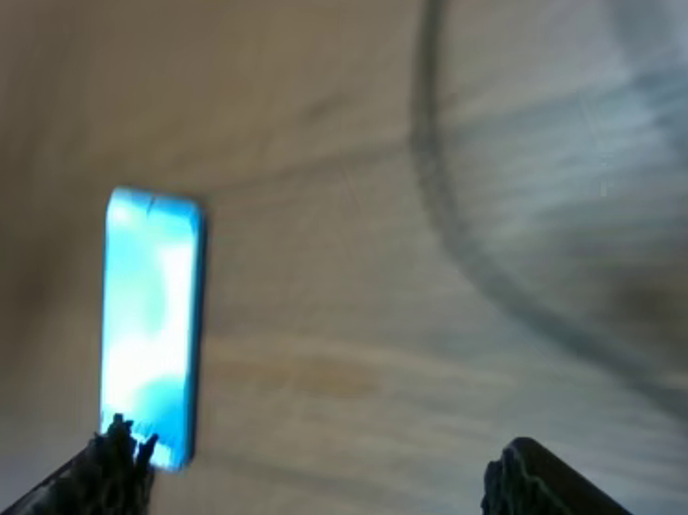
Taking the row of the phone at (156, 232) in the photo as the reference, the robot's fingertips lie below it.
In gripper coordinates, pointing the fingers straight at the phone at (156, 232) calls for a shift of 11cm left and 7cm down.
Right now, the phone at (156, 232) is 28cm from the gripper tips.
